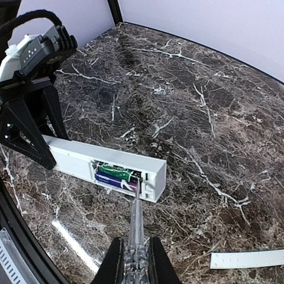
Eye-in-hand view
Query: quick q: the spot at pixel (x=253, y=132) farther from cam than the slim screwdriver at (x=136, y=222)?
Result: yes
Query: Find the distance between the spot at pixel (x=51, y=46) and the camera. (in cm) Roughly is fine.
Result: 13
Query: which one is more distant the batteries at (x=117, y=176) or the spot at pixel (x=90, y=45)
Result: spot at pixel (x=90, y=45)
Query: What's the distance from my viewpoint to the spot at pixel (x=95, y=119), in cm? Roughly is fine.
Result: 50
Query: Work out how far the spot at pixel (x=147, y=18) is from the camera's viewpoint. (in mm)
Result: 685
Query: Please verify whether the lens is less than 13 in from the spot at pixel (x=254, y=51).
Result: no
